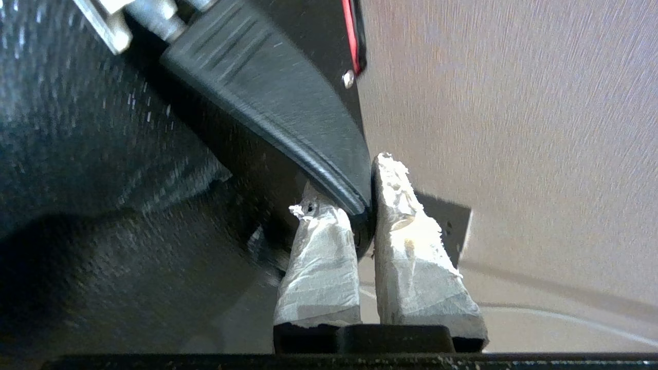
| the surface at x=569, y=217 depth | 0.36 metres. |
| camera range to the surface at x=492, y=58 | 0.29 metres. |
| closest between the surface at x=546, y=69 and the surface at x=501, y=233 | The surface at x=546, y=69. |
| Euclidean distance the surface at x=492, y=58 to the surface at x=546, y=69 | 0.04 metres. |
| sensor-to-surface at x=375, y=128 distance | 0.41 metres. |
